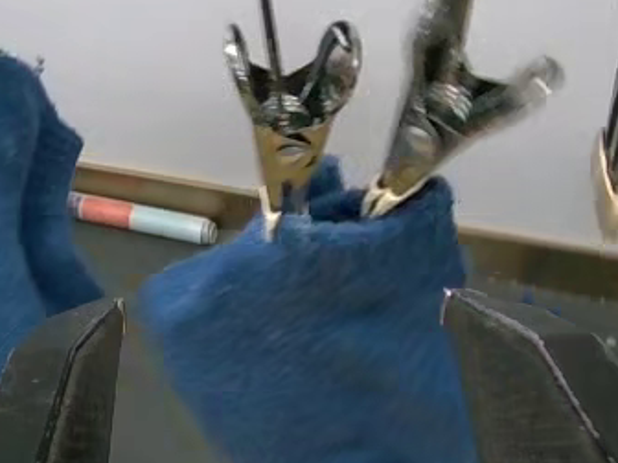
The spot at pixel <519, 456> is it farther from camera than the spot at pixel <339, 267>? True or false? false
From the camera's point of view, is the spot at pixel <300, 313> more than 40 cm away? True or false? false
Distance between the spot at pixel <519, 456> and the spot at pixel <330, 283> please approx. 10.2 cm
